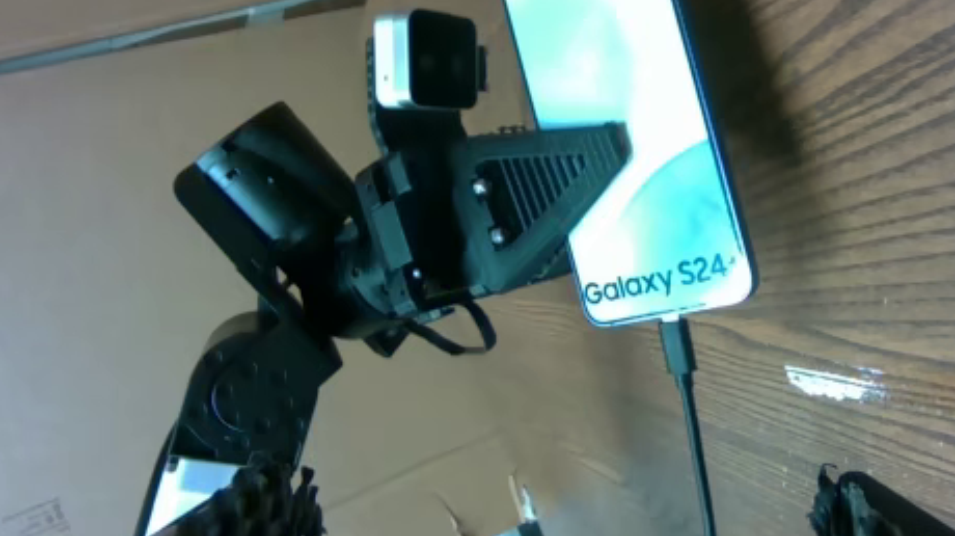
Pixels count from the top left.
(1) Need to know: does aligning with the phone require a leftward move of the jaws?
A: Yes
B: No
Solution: B
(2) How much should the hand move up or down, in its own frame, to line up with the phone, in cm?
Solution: up: 1.4 centimeters
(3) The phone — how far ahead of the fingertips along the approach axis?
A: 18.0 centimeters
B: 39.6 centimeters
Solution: A
